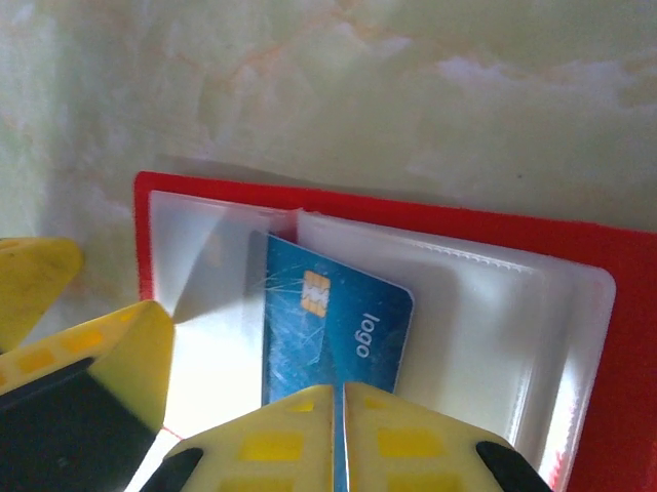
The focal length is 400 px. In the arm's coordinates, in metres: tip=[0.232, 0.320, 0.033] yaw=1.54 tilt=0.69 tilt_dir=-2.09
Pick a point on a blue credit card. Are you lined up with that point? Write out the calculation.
Blue credit card: pixel (334, 319)
Spot straight below the gripper: (371, 379)
Gap right in the image ≈ -0.010 m
Gap up in the image ≈ 0.015 m
Image right, in the arm's axes = (cos(yaw), sin(yaw)) = (cos(1.54), sin(1.54)) = (0.031, 1.000)
Image up, in the arm's axes = (-sin(yaw), cos(yaw)) = (-1.000, 0.031)
Move = gap right × image right + gap up × image up = -0.010 × (0.031, 1.000) + 0.015 × (-1.000, 0.031) = (-0.015, -0.010) m
Target = tip + move = (0.232, 0.320) + (-0.015, -0.010) = (0.217, 0.310) m
Length of the move = √((-0.015)² + (-0.010)²) = 0.018 m
Lined up (within 0.02 m)? 0.018 < 0.02, so yes
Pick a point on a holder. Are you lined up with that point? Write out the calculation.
Holder: pixel (493, 231)
Spot straight below the gripper: (371, 379)
Gap right in the image ≈ 0.029 m
Gap up in the image ≈ 0.039 m
Image right, in the arm's axes = (cos(yaw), sin(yaw)) = (cos(1.54), sin(1.54)) = (0.031, 1.000)
Image up, in the arm's axes = (-sin(yaw), cos(yaw)) = (-1.000, 0.031)
Move = gap right × image right + gap up × image up = 0.029 × (0.031, 1.000) + 0.039 × (-1.000, 0.031) = (-0.038, 0.030) m
Target = tip + move = (0.232, 0.320) + (-0.038, 0.030) = (0.194, 0.350) m
Length of the move = √((-0.038)² + 0.030²) = 0.048 m
Lined up (within 0.02 m)? 0.048 ≥ 0.02, so no
